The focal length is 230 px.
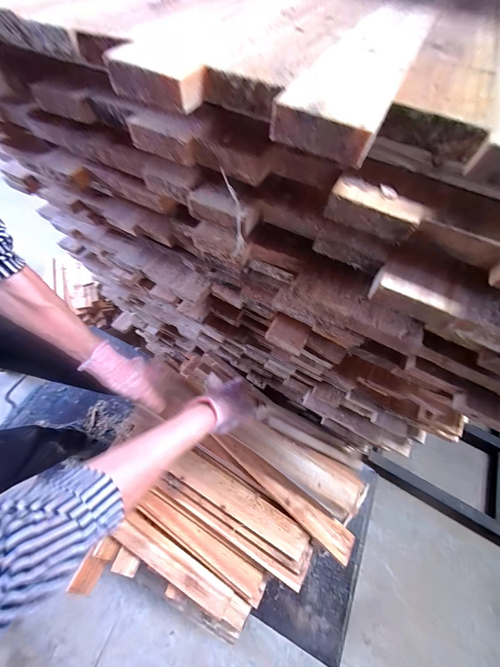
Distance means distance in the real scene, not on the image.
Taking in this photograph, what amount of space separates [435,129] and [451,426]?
17.64 inches

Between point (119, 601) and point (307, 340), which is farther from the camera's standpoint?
point (119, 601)

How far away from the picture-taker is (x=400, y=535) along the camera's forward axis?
133.9cm

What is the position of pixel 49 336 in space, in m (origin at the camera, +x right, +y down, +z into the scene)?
(-0.281, 0.005, 0.324)

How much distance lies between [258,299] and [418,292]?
0.210 meters

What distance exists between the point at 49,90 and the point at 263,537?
801mm

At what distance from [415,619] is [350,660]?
0.399m

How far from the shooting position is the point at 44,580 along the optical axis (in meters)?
0.171

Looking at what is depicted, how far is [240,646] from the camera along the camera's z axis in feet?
3.748

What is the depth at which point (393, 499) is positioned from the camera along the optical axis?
4.608 feet

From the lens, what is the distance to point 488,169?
0.469 feet

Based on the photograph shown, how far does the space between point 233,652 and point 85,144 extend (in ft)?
6.487

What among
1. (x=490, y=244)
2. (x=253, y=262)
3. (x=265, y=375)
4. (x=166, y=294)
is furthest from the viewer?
(x=265, y=375)

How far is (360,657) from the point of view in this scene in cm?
117.8

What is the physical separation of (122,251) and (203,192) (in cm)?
29.7

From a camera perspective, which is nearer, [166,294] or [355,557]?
[166,294]

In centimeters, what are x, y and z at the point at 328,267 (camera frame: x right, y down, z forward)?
(7.8, -6.5, 22.8)

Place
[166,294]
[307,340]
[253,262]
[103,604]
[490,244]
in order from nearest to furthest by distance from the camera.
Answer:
[490,244] < [253,262] < [307,340] < [166,294] < [103,604]

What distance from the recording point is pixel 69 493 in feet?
0.665

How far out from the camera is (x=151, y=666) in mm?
1108

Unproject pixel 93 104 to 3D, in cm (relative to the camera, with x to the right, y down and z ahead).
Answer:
(-14.6, -21.4, 21.7)

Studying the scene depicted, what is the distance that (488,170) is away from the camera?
14.4 centimetres

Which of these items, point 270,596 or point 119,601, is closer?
point 270,596
